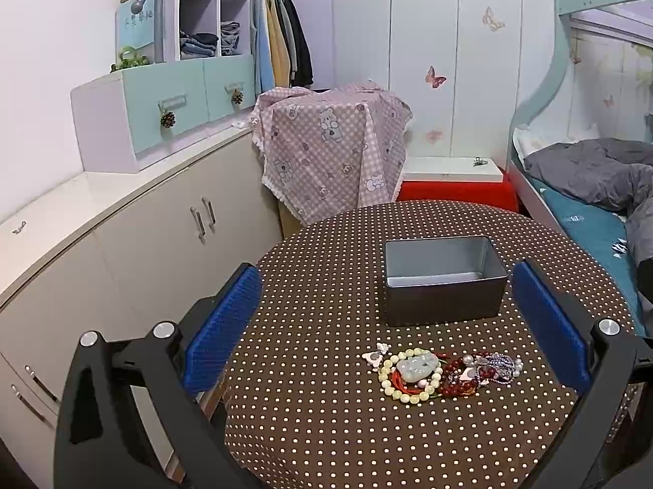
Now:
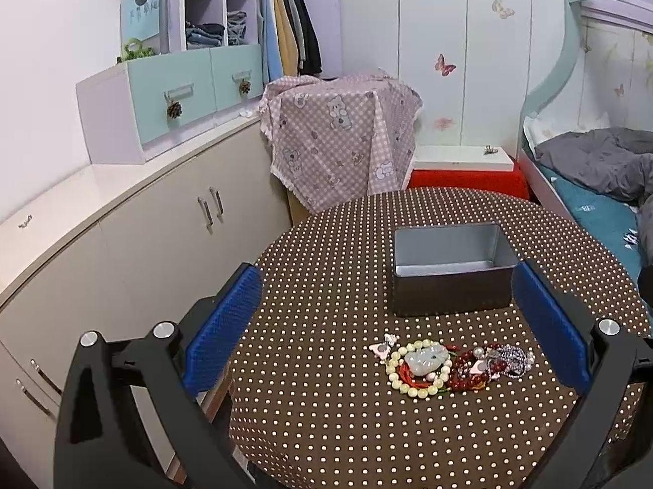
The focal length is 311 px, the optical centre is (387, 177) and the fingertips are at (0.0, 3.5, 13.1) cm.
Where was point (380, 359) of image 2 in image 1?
[372, 367]
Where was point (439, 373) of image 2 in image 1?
[430, 379]
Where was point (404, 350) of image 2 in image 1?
[396, 358]
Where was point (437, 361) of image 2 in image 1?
[428, 368]
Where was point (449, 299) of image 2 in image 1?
[439, 309]
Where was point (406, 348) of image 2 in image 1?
[398, 356]
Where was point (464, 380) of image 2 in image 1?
[454, 386]
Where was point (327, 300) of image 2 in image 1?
[321, 311]
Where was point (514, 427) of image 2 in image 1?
[504, 431]
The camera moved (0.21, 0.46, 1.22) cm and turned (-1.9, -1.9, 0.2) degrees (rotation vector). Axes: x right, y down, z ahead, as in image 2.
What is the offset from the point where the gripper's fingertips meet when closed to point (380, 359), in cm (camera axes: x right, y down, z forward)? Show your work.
Match in image 1: (372, 367)
Lens distortion: too large to triangulate
Depth by eye ≈ 27.8 cm
Right of the camera ≈ -0.8 cm
Down from the camera ≈ 18.7 cm
Offset = (right, down, depth) − fingertips = (-0.8, 18.7, 27.8) − (0.0, 3.5, 13.1) = (-0.8, 15.2, 14.7) cm
Would the fingertips close on that exact spot? no
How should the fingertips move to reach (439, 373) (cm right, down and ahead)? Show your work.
Match in image 1: (430, 379)
Lens distortion: too large to triangulate
Depth by eye ≈ 24.9 cm
Right of the camera ≈ 5.0 cm
Down from the camera ≈ 18.6 cm
Offset = (right, down, depth) − fingertips = (5.0, 18.6, 24.9) − (0.0, 3.5, 13.1) = (5.0, 15.1, 11.8) cm
Would the fingertips close on that exact spot? no
